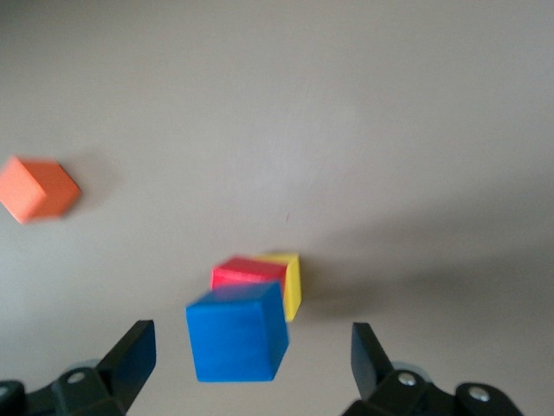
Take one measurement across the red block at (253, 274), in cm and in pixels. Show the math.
Actual size ≈ 5.7 cm
Edges: (212, 272), (284, 276)
Size in the image = sqrt((284 - 212)^2 + (276 - 272)^2) = 72 px
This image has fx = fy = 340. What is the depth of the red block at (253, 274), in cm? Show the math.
Distance = focal length * actual size / size in the image = 340 * 5.7 / 72 = 26.9 cm
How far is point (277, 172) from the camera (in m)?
0.329
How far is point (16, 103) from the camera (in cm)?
38.9
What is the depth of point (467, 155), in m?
0.291
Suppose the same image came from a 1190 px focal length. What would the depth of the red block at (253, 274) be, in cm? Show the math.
Distance = focal length * actual size / size in the image = 1190 * 5.7 / 72 = 94.2 cm
